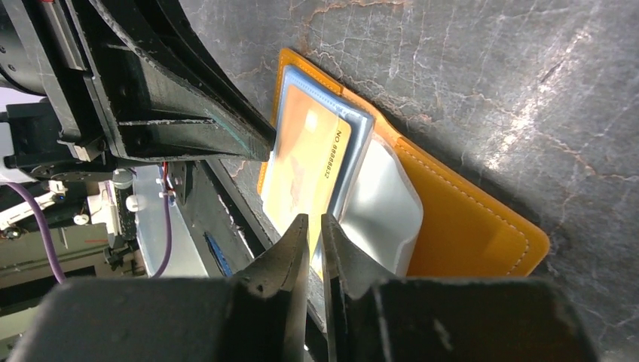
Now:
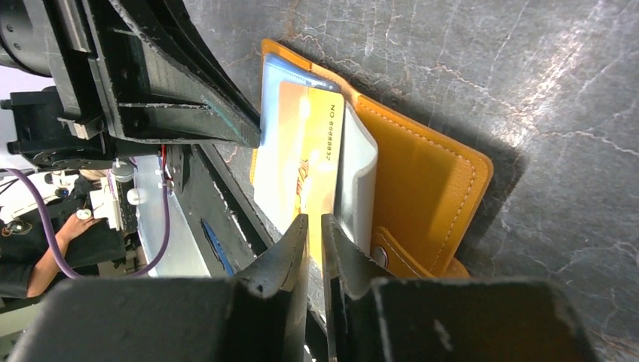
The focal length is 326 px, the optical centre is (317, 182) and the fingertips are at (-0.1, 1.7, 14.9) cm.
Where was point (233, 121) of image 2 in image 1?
[240, 134]
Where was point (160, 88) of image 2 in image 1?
[162, 103]
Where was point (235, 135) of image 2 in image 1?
[243, 149]
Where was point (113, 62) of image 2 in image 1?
[109, 79]
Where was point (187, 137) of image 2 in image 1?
[192, 153]
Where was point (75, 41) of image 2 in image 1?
[70, 59]
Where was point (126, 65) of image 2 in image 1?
[124, 81]
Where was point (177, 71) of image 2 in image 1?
[177, 85]
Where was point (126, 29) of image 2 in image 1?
[121, 43]
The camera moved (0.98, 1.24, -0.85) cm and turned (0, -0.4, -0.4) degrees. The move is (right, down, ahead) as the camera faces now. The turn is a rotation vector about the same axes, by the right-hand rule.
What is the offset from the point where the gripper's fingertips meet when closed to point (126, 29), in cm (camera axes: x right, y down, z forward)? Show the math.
Same point in image 1: (121, 43)
Lens distortion: too large to triangulate
Estimated depth ≈ 16.3 cm
Right of the camera ≈ -9.7 cm
Down from the camera ≈ -7.8 cm
Offset = (right, down, depth) − fingertips = (-9.7, -7.8, 16.3) − (-0.1, 1.7, 14.9) = (-9.6, -9.5, 1.4) cm
Between the fingers? no
